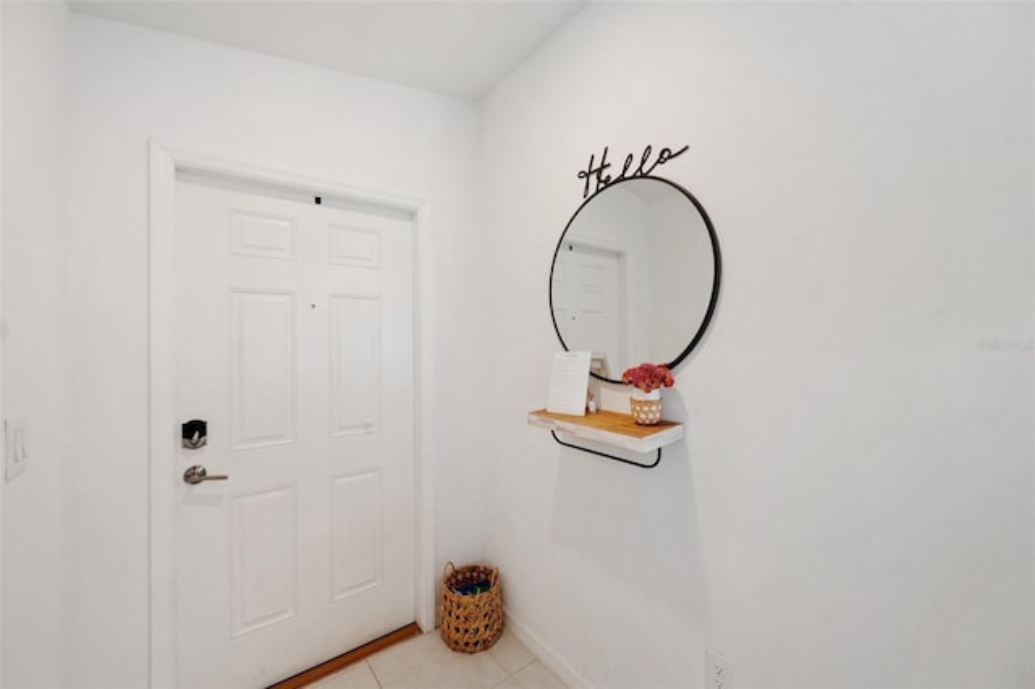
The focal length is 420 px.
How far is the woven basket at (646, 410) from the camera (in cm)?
120.1
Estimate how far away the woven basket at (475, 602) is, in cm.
178.0
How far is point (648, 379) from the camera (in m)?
1.19
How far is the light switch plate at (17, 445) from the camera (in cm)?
98.7
